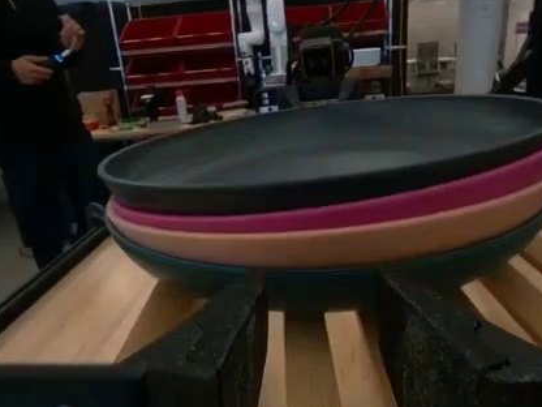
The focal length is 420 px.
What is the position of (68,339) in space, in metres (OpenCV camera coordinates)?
(-0.206, 0.139, 0.433)

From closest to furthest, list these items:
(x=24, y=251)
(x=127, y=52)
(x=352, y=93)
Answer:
1. (x=352, y=93)
2. (x=24, y=251)
3. (x=127, y=52)

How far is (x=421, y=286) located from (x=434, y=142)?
182 mm

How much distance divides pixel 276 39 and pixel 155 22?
2549 millimetres

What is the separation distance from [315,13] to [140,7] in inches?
76.86

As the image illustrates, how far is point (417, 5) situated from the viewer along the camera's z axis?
5.169m

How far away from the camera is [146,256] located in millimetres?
142

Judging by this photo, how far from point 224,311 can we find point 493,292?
12.4cm

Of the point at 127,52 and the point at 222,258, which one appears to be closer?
the point at 222,258

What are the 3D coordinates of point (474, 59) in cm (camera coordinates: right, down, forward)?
(260.3, -183.7, 529.5)

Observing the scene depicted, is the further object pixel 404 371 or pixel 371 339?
pixel 371 339

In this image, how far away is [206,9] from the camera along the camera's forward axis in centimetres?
467.3

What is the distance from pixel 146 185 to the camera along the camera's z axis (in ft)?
0.445

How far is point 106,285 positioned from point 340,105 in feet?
1.331

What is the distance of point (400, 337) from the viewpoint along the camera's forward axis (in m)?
0.085

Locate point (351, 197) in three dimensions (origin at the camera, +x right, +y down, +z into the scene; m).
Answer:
(0.022, -0.002, 0.114)

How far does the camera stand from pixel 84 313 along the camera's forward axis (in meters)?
0.482

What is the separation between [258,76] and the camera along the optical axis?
293.6cm

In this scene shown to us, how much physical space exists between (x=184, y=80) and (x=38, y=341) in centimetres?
444.9

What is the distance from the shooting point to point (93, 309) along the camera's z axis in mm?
487

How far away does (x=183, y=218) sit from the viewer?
130 millimetres

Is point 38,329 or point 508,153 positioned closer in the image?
point 508,153

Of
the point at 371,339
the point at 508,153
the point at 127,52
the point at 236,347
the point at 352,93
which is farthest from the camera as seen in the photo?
the point at 127,52
